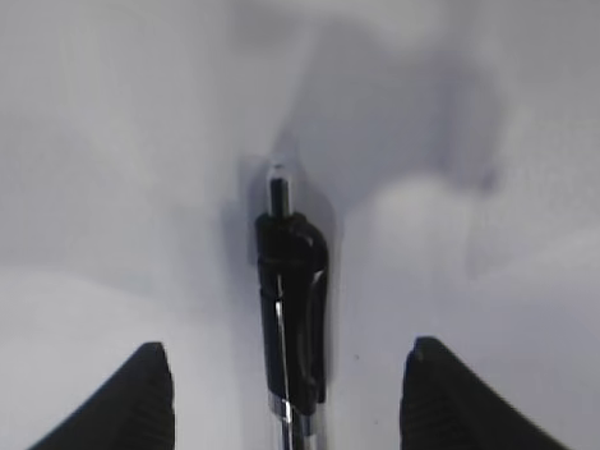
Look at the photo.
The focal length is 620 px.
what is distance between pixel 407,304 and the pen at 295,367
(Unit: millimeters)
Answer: Straight line: 30 mm.
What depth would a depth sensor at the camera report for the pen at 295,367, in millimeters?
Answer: Somewhere near 145 mm.
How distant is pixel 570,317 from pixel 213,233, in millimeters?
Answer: About 85 mm apart.
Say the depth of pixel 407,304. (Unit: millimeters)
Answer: Its depth is about 149 mm.
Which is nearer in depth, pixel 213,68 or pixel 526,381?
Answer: Pixel 213,68 is nearer.
